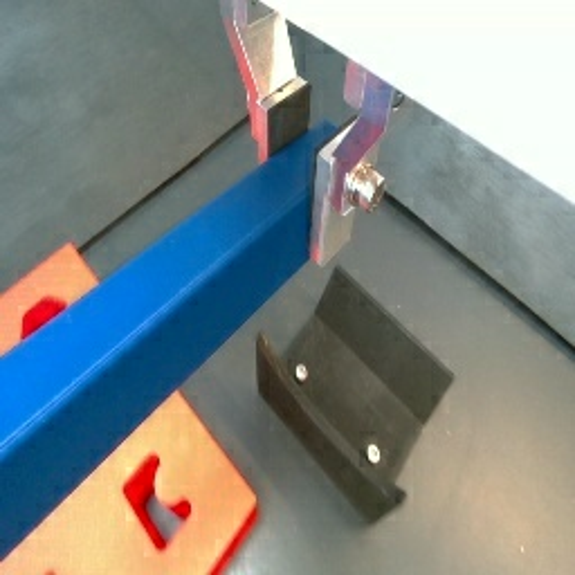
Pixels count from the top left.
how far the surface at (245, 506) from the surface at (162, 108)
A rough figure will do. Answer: 32 cm.
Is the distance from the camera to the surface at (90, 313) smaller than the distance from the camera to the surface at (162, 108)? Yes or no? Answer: Yes.
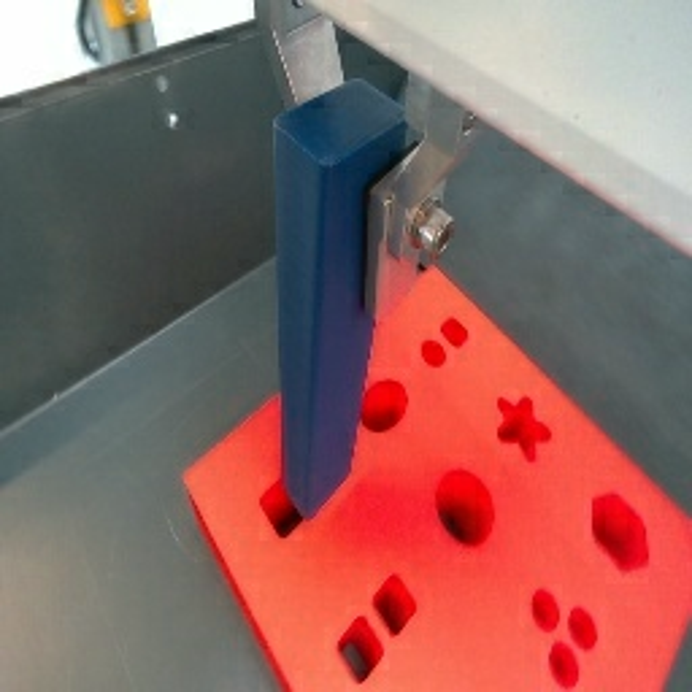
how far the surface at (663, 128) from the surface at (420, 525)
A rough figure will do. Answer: 21 cm.
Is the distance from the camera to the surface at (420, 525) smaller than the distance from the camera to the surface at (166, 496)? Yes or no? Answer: Yes.
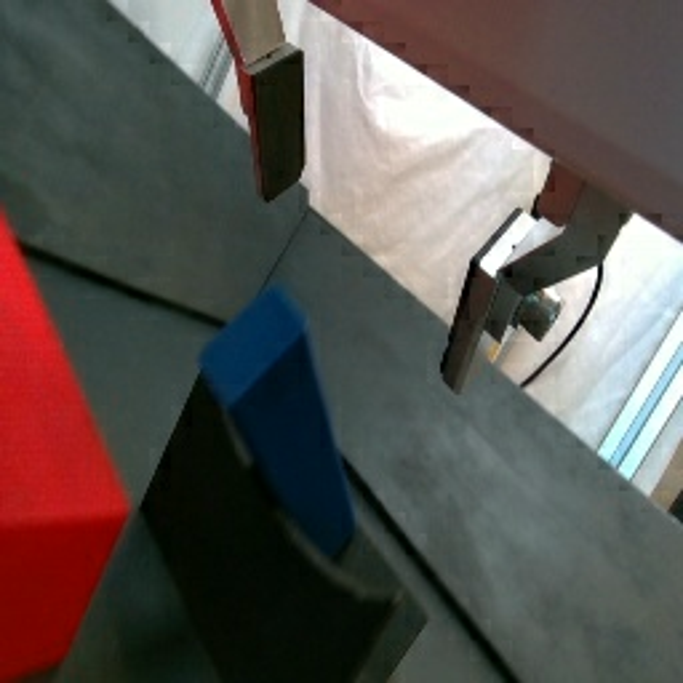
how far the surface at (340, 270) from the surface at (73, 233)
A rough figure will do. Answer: 32 cm.
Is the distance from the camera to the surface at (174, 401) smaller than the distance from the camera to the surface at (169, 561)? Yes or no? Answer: No.
